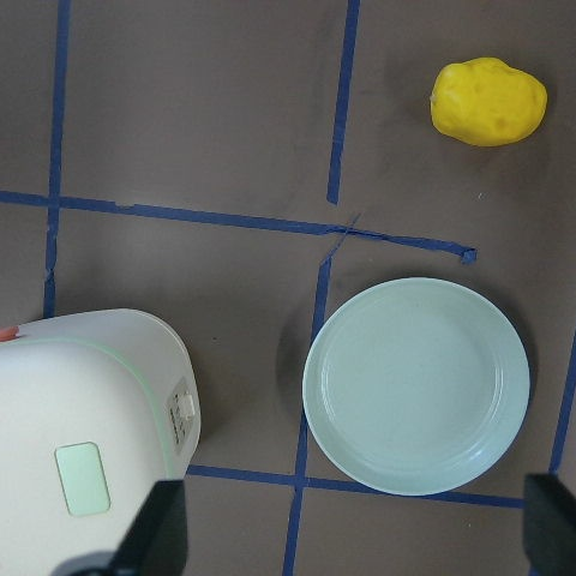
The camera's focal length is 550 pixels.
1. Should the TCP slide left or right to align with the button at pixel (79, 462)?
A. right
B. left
B
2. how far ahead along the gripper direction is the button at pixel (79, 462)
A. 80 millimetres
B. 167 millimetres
B
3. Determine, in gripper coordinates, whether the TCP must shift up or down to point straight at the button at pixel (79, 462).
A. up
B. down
B
